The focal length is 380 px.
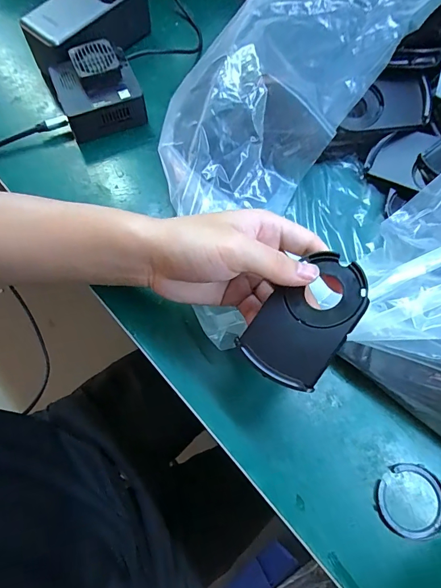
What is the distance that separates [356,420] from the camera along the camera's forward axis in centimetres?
29.6

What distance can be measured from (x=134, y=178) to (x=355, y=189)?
0.216 meters

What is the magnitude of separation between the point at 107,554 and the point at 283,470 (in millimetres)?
254

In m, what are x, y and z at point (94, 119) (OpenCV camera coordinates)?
(-0.123, -0.165, 0.382)

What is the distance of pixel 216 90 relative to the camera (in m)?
0.338

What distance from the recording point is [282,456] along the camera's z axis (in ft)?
0.930

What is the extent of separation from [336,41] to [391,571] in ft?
1.423

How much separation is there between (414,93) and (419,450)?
32.1 centimetres

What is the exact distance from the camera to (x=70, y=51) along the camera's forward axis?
0.380 meters

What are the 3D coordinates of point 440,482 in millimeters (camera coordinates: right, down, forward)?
(164, 142, 277)

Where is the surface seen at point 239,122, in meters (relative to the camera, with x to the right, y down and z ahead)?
(0.015, -0.142, 0.339)

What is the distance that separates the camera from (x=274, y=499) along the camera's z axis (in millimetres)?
271

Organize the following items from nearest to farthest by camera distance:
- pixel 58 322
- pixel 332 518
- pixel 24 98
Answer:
pixel 332 518 < pixel 24 98 < pixel 58 322

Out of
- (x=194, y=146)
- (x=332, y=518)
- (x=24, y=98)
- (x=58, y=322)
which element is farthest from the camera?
(x=58, y=322)

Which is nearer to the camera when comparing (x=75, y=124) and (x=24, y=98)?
(x=75, y=124)

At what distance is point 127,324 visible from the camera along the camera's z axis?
31.7 centimetres

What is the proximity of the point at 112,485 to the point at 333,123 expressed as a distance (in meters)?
0.481

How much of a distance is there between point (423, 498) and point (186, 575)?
36.0cm

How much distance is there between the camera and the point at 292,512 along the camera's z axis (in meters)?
0.266

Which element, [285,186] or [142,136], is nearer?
[285,186]

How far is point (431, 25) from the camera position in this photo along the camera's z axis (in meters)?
0.401

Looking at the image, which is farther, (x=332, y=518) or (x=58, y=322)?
(x=58, y=322)

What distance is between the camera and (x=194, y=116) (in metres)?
0.356
